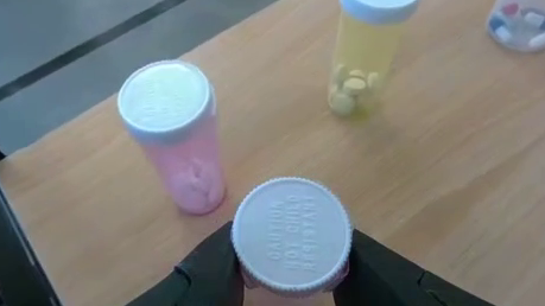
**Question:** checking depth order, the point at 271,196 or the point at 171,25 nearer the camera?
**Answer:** the point at 271,196

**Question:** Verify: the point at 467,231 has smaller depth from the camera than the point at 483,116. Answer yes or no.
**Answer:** yes

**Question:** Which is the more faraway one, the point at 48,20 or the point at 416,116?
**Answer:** the point at 48,20

